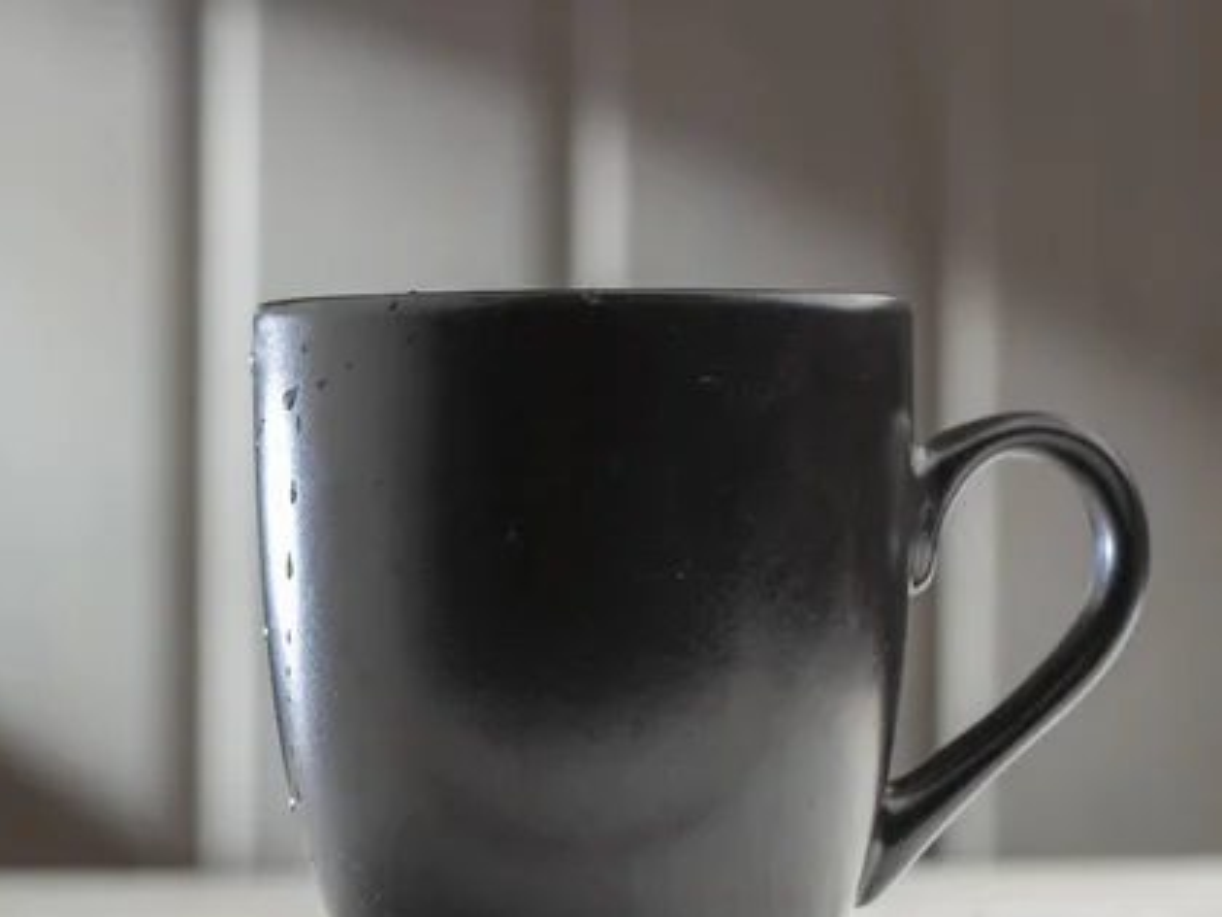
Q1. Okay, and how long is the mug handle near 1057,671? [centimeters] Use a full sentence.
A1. Judging from the image, the mug handle near 1057,671 is about 7.6 cm long.

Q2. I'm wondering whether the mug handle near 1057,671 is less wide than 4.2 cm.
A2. Yes.

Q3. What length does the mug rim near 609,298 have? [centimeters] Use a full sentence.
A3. The actual length of the mug rim near 609,298 is close to 9.0 cm.

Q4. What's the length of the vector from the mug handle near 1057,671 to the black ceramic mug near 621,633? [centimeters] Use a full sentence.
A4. Between the mug handle near 1057,671 and the black ceramic mug near 621,633, the distance is 8.0 cm.

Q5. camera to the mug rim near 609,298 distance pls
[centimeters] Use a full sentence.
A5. The camera is separated from the mug rim near 609,298 by 61.2 cm.

